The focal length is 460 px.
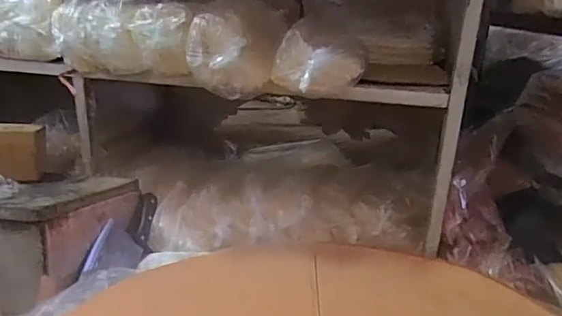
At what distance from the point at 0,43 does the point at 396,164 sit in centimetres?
96.6

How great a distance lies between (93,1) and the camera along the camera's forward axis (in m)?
0.834

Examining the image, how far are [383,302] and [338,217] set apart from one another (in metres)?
0.256

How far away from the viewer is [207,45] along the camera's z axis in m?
0.800

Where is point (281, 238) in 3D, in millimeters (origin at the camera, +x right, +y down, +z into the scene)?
(1, 168, 969)

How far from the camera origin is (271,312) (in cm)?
77.2

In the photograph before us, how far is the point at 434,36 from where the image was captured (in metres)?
1.069

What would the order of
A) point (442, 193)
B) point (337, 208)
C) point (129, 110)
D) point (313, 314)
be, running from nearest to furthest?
1. point (313, 314)
2. point (442, 193)
3. point (337, 208)
4. point (129, 110)

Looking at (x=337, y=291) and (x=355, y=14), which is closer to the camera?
(x=337, y=291)

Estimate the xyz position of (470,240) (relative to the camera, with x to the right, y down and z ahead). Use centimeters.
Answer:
(36.8, 16.1, 89.9)

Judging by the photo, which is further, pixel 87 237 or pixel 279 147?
pixel 279 147

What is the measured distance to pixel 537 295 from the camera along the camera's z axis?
788mm

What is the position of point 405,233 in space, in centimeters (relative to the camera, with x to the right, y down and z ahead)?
(26.9, 16.4, 99.8)

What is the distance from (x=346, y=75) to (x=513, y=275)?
0.460 meters

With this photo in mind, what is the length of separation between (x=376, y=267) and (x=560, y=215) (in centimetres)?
36.8

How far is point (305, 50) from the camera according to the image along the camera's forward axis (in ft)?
2.566

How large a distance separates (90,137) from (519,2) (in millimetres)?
898

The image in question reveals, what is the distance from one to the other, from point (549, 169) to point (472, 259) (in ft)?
0.752

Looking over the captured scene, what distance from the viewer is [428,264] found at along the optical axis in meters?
0.883

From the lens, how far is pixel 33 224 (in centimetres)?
71.5

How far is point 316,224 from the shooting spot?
0.999 meters

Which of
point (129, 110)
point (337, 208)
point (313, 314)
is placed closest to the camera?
point (313, 314)

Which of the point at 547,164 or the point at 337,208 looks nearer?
the point at 547,164
